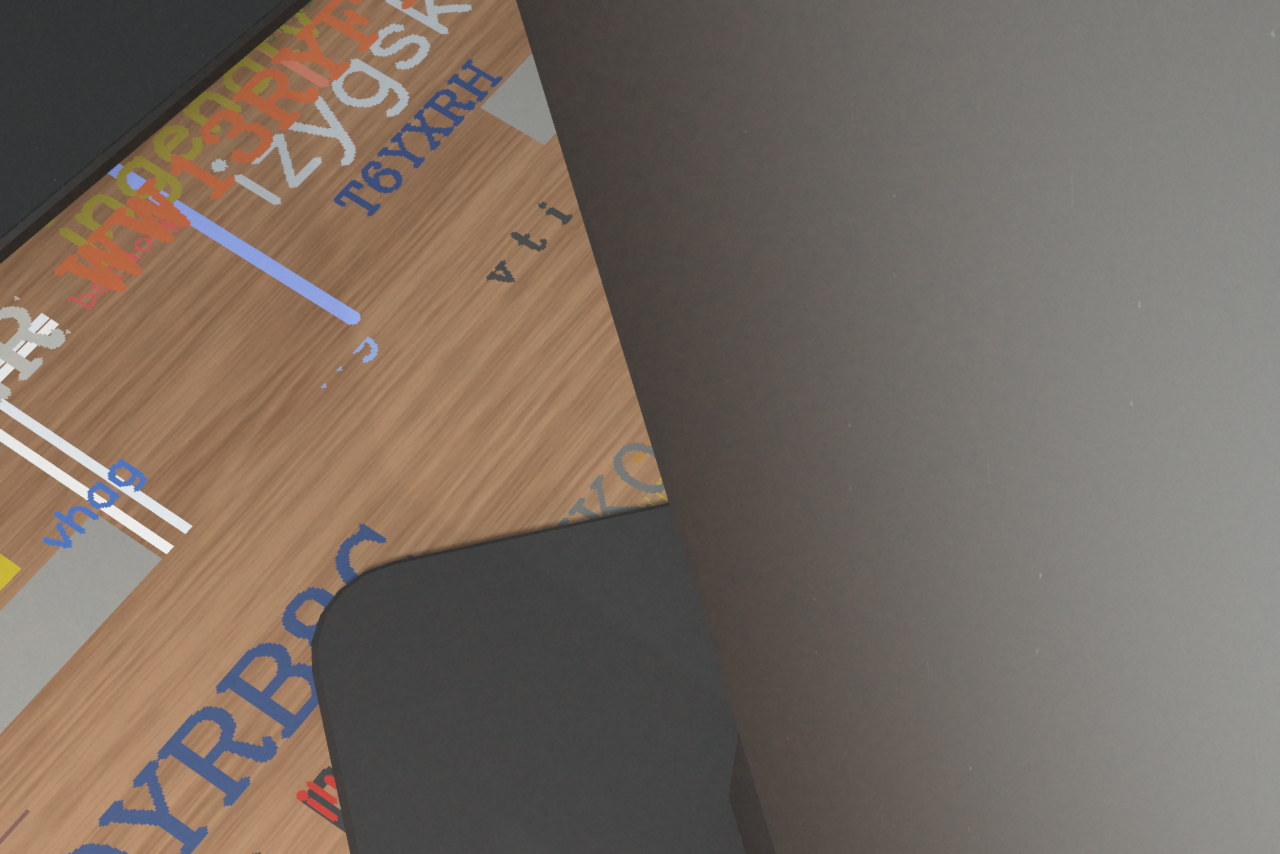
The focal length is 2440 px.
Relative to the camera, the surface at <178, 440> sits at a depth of 642 mm.
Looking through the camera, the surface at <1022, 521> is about 278 mm away.
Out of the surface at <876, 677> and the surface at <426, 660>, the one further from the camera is the surface at <426, 660>.
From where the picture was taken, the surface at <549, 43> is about 553 mm away.
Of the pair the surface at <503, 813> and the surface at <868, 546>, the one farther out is the surface at <503, 813>.
